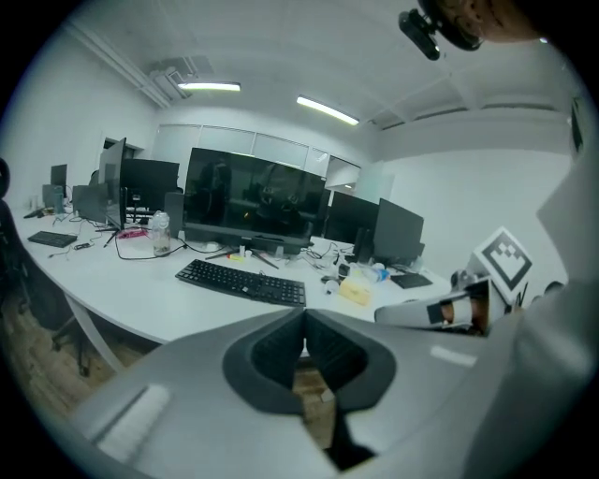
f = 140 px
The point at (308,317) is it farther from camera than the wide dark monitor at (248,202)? No
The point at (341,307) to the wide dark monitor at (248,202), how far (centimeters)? I'd say 56.3 centimeters.
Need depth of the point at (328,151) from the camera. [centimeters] Roughly 290.3 centimeters.
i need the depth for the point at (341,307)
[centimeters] It's about 46.2 centimeters away.
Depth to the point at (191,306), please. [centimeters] The point at (191,306) sits about 30.6 centimeters away.
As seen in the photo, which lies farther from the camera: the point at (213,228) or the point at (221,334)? Farther: the point at (213,228)
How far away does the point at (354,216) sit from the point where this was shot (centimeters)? Around 106.1 centimeters.
